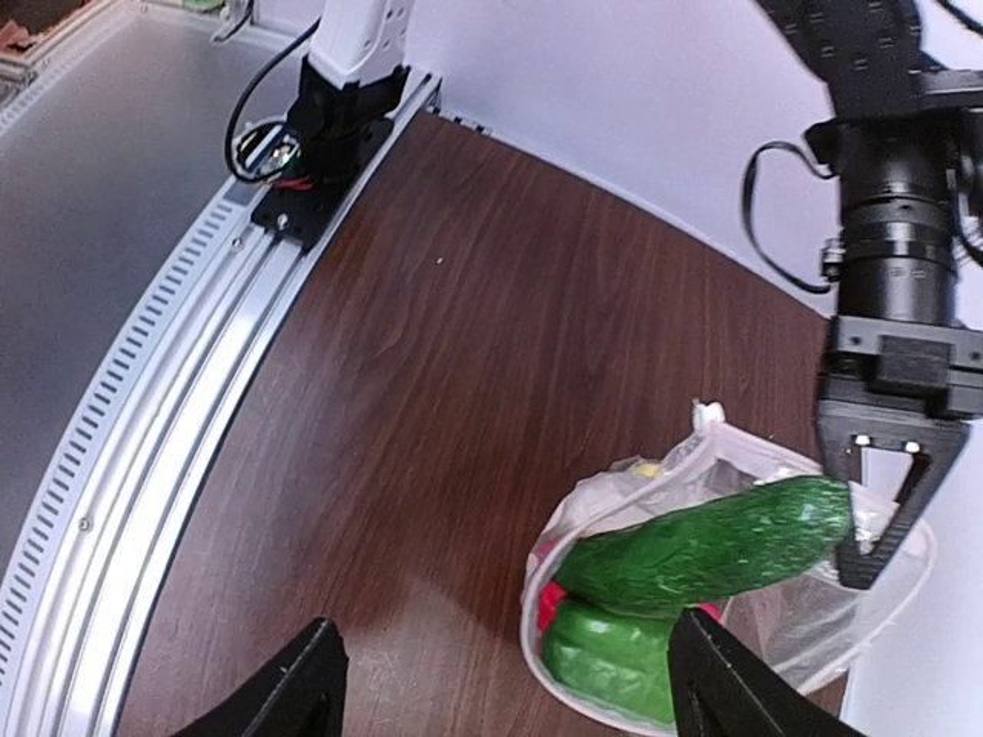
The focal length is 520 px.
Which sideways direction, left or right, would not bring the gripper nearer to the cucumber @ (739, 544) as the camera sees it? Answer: left
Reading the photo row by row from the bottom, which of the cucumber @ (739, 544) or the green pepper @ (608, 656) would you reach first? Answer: the green pepper
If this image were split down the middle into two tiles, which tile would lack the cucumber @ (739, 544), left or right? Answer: left
